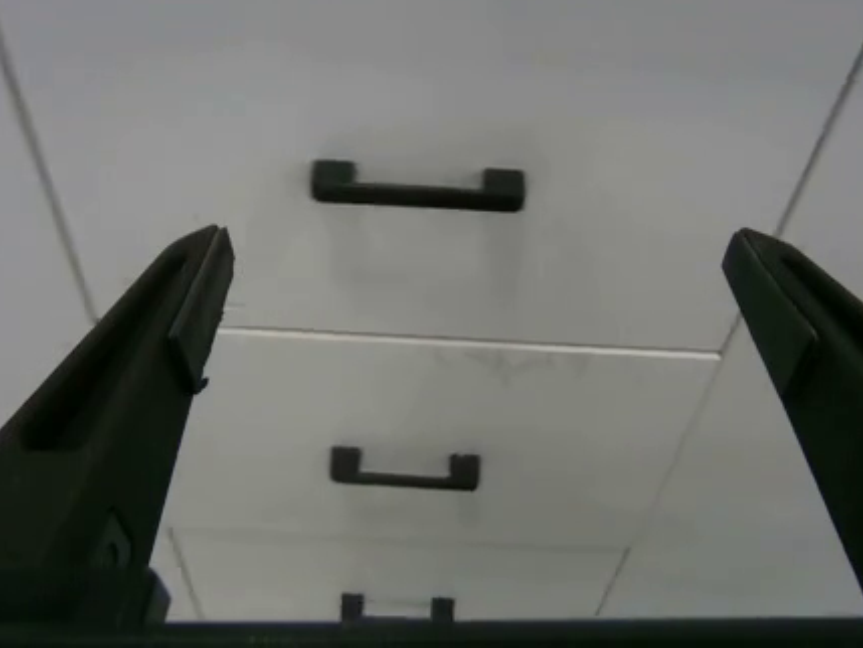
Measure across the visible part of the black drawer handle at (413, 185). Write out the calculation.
Physical size ≈ 9.6 cm
Edges: (310, 180), (525, 191)
Size in pixels = √((525 - 310)² + (191 - 180)²) = 215 px
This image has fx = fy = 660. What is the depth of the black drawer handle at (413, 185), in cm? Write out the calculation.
Depth = focal length · physical size / size in pixels = 660 · 9.6 / 215 = 29.5 cm
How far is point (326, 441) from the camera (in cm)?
42.8
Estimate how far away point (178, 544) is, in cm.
50.5
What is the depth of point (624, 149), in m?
0.303
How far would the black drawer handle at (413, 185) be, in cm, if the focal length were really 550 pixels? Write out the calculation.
Depth = focal length · physical size / size in pixels = 550 · 9.6 / 215 = 24.6 cm
